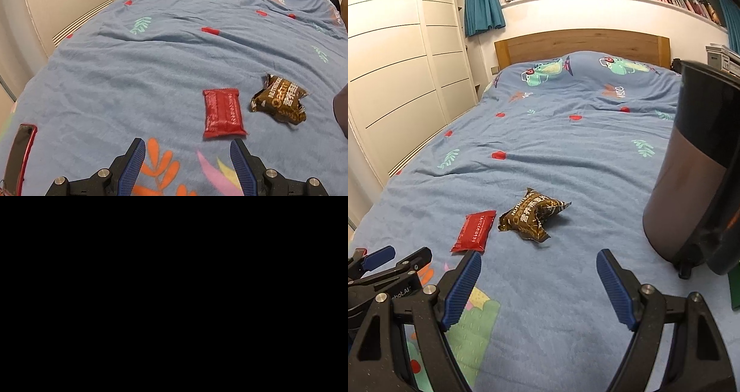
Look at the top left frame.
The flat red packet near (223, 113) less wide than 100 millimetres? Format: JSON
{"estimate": true}

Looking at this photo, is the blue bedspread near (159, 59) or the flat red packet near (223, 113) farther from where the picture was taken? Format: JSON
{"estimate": "blue bedspread"}

